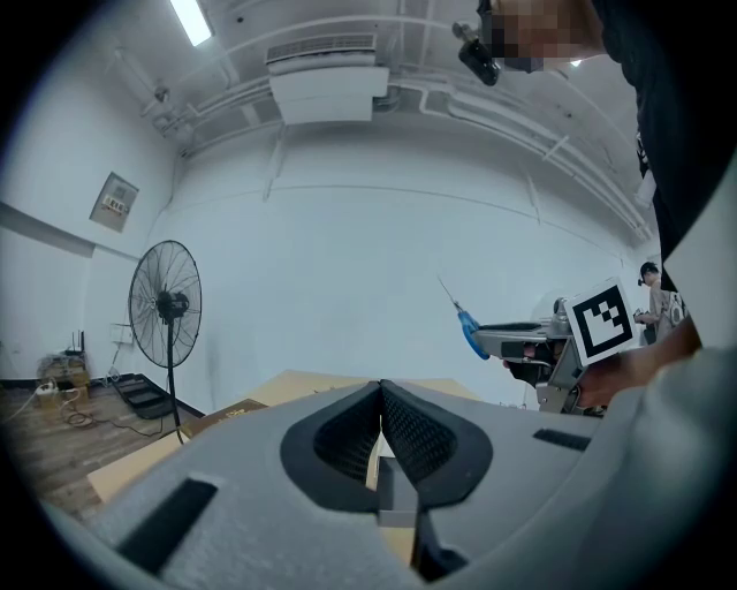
Compare the point at (x=237, y=290) with the scissors @ (x=465, y=327): which one is closer to the camera?
The scissors @ (x=465, y=327), by the look of it.
how far the point at (x=237, y=290) from the scissors @ (x=465, y=327)
I get 57.5in.
How far is the point at (x=481, y=284) from me, looking through this camera?
Approximately 45.3in.
the depth at the point at (x=363, y=149)?
Depth: 52.0in.
Find the distance between the point at (x=524, y=209) and the camera.
49.9in from the camera.
Say how far the point at (x=356, y=335) is from the point at (x=392, y=272).
Roughly 18.9in.
What's the depth to the point at (x=356, y=335)?
43.1in.
